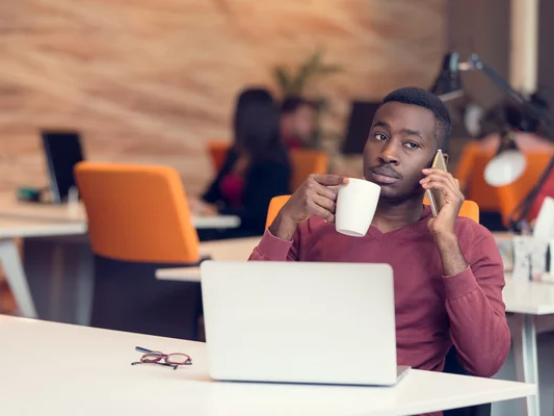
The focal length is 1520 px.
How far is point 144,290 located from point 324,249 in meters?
2.32

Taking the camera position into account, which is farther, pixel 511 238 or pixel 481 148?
pixel 481 148

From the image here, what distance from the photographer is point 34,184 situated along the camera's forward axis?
11335 millimetres

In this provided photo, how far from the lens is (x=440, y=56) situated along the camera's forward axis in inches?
563

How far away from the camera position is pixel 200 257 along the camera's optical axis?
5186mm

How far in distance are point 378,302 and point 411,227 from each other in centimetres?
83

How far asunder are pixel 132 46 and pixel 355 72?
8.25ft

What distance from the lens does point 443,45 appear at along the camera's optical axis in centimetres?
1428

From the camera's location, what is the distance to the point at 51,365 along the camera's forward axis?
8.14ft

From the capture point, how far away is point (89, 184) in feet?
17.2

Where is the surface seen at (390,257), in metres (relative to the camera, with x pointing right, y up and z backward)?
(0.22, -0.10, -2.94)

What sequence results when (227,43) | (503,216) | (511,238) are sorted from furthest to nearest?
(227,43) → (503,216) → (511,238)

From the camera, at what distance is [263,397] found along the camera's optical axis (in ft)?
7.09

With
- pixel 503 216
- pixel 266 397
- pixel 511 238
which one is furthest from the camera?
pixel 503 216

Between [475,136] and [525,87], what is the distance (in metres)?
1.18

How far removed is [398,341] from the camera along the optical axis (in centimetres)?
288

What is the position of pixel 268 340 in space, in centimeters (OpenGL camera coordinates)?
(-1, -20, -224)

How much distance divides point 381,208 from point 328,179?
0.24 m

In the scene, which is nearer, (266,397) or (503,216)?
(266,397)

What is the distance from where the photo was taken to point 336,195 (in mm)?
2774

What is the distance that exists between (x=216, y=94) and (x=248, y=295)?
34.0 feet

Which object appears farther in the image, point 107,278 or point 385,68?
point 385,68

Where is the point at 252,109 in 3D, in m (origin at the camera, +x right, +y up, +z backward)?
(-0.12, 0.46, -7.17)
